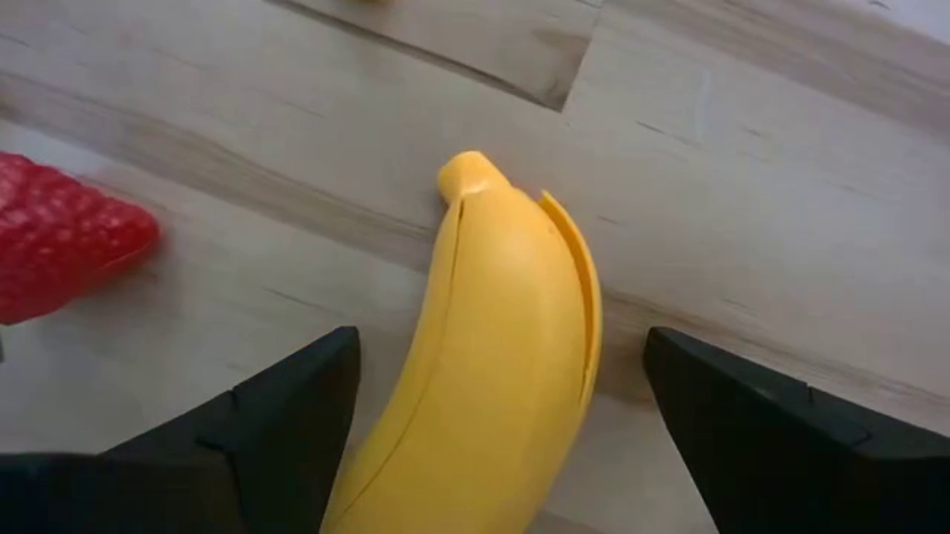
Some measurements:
Operator: Is the TCP nearer the red strawberry at <61, 236> or the yellow banana at <498, 377>?
Robot: the yellow banana
